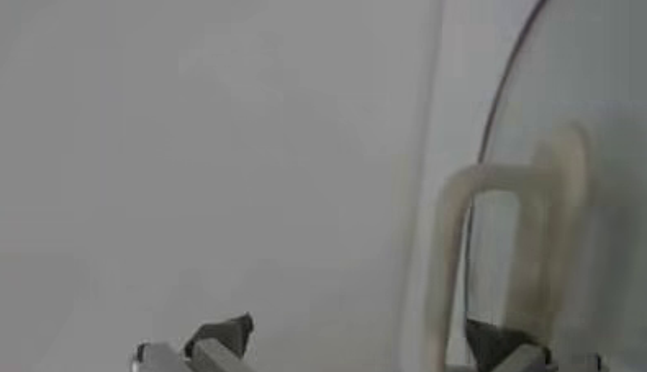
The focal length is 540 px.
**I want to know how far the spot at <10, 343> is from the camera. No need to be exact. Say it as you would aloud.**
five hundred seventeen millimetres

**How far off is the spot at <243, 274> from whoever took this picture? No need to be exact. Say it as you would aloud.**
five hundred nine millimetres

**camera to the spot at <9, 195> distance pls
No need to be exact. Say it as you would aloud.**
four hundred seventy-six millimetres

